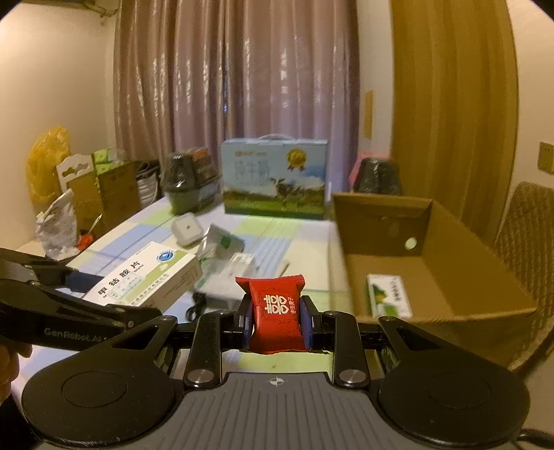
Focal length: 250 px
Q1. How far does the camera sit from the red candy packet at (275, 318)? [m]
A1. About 0.123m.

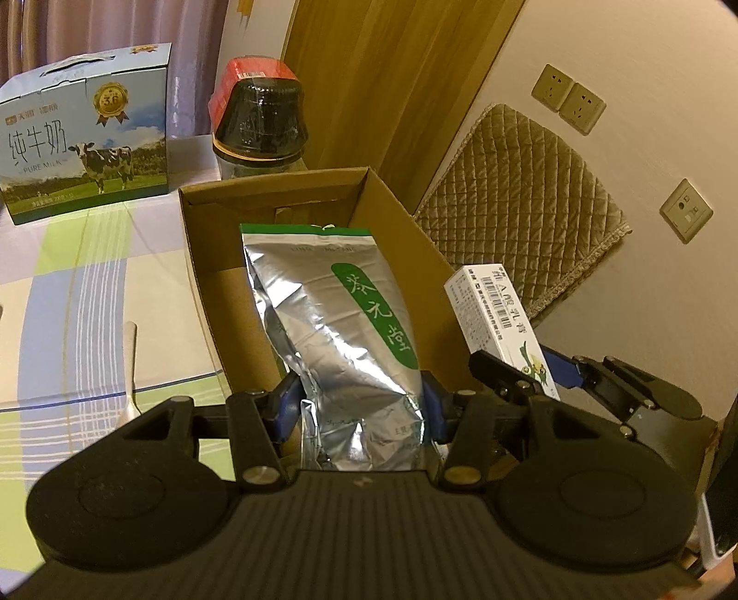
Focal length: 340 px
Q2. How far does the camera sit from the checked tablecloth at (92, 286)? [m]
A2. About 0.312m.

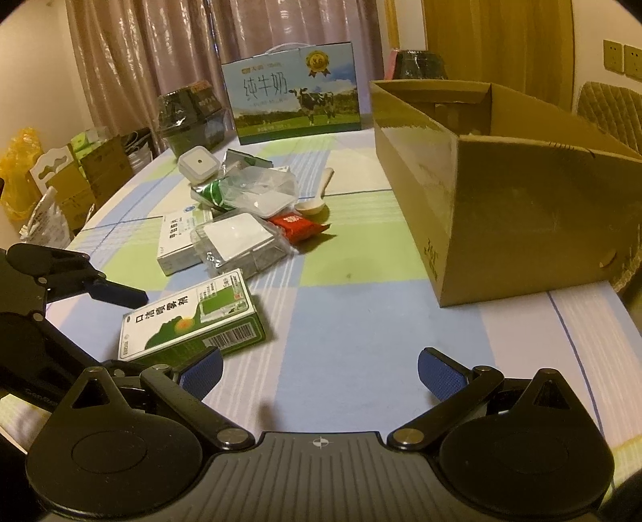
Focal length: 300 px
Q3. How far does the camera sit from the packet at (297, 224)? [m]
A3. About 0.296m.

